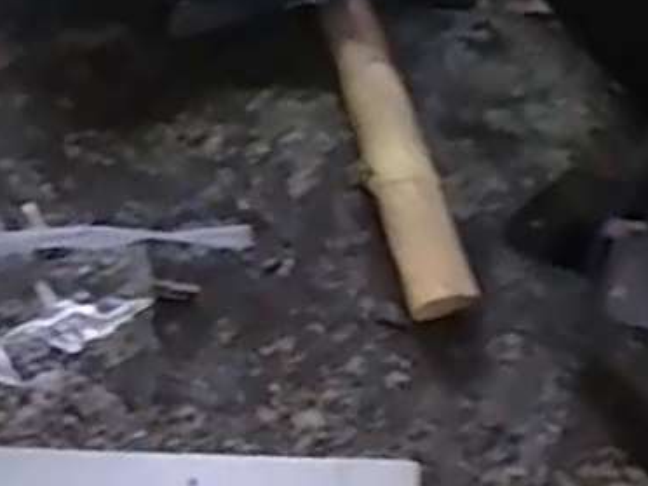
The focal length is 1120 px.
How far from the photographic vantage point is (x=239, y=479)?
0.373 m

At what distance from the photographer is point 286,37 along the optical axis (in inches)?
18.79

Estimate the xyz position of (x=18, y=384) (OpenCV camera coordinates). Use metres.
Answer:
(-0.103, 0.048, 0.386)

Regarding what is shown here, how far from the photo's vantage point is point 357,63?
0.463 m

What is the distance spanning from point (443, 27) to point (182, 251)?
15.4cm

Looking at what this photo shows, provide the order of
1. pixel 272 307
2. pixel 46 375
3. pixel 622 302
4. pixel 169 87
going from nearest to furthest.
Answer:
pixel 622 302
pixel 46 375
pixel 272 307
pixel 169 87

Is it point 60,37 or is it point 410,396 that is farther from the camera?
point 60,37

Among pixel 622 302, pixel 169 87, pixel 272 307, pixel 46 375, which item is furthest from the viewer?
pixel 169 87

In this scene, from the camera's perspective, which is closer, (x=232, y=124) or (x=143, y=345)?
(x=143, y=345)

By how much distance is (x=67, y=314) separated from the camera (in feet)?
1.306

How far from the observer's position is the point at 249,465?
37.5 centimetres

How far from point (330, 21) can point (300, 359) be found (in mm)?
145

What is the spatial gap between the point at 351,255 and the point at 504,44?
126 mm

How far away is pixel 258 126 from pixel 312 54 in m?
0.039

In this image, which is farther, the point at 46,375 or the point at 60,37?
the point at 60,37

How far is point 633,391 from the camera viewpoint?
415 millimetres

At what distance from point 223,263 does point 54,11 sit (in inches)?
5.64

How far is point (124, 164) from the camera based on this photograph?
1.516ft

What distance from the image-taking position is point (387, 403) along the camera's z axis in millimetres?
413

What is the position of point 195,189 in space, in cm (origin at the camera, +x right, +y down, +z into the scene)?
(-5.1, -2.2, 45.6)

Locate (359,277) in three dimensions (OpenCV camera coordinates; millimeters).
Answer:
(14, 14, 437)

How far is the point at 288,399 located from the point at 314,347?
0.076 ft

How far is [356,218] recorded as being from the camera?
1.475 feet
